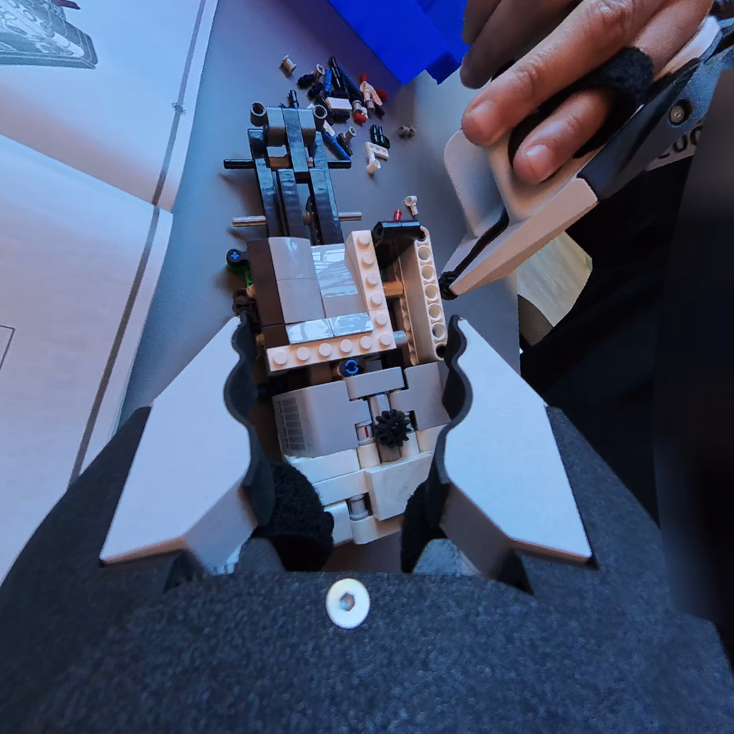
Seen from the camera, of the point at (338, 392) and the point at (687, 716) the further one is the point at (338, 392).
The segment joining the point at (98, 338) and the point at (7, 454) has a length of 4 cm.
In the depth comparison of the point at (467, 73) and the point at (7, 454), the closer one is the point at (7, 454).
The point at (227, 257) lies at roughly 16 cm from the camera.
